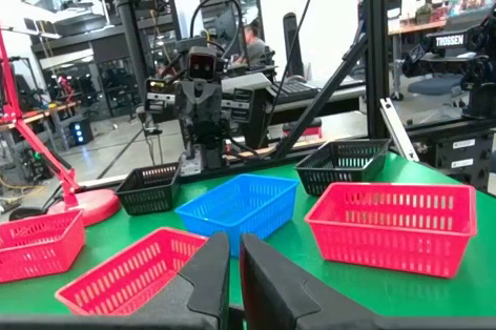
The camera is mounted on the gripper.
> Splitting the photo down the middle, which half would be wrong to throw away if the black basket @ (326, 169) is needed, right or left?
Right.
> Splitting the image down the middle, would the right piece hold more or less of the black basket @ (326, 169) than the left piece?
More.
